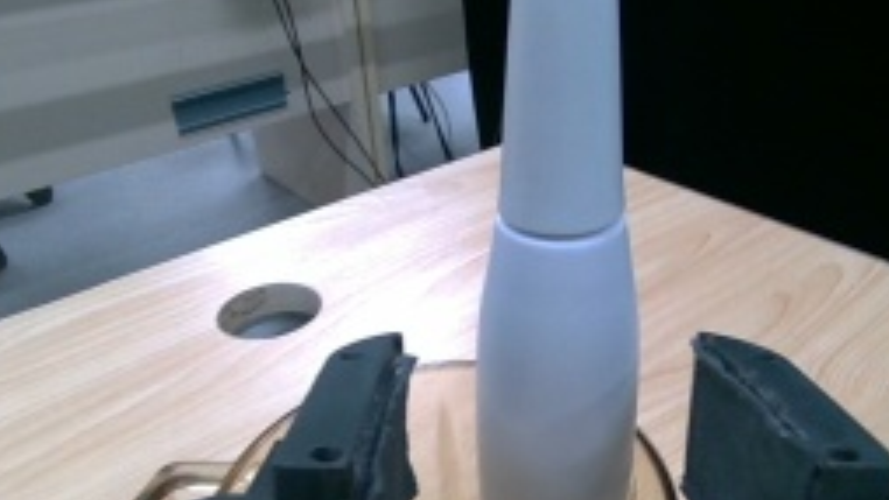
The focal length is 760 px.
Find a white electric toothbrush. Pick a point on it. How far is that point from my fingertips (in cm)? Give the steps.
Where the fingertips would meet: at (537, 367), depth ≈ 11.2 cm
White electric toothbrush: at (558, 309), depth ≈ 8.8 cm
Ahead = object depth - fingertip depth = 8.8 - 11.2 = -2.4 cm
Right of the fingertips ≈ 0.0 cm
Down from the fingertips ≈ -0.7 cm
Distance = sqrt(ahead^2 + right^2 + down^2) = sqrt((-2.4)^2 + 0.0^2 + (-0.7)^2) = 2.5 cm
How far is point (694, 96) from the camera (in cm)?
117.3
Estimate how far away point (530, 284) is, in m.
0.09
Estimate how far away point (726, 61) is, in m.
1.10
